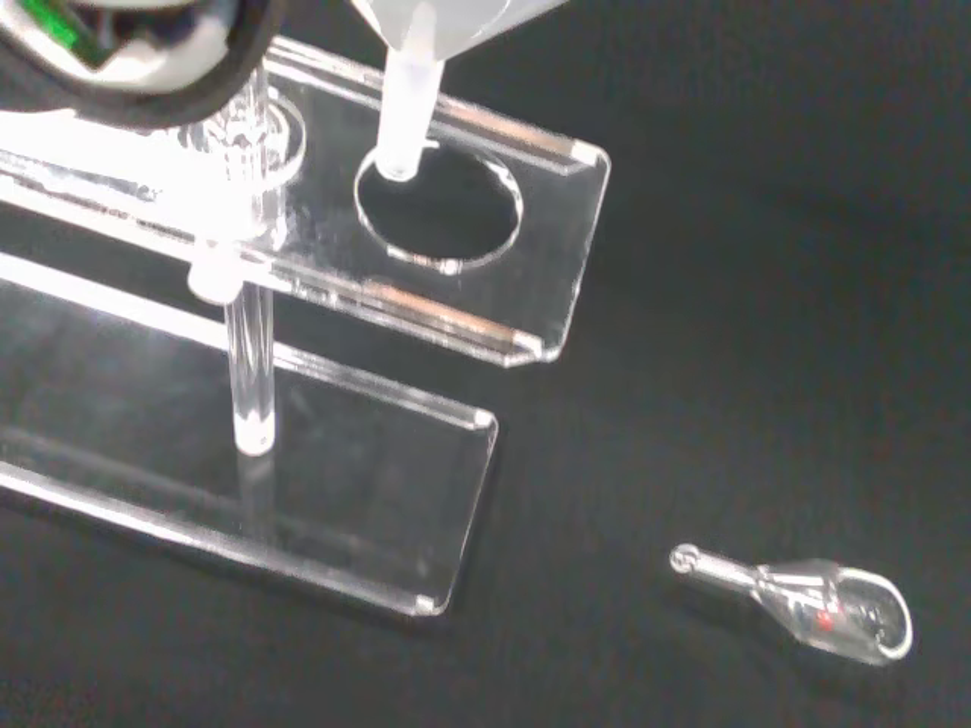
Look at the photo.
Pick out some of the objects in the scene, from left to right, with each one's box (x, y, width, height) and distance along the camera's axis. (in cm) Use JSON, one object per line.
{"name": "clear acrylic rack", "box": [0, 38, 610, 578], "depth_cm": 40.3}
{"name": "clear glass tube", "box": [202, 67, 82, 173], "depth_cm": 24.9}
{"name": "clear glass tube", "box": [225, 284, 51, 173], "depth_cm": 31.6}

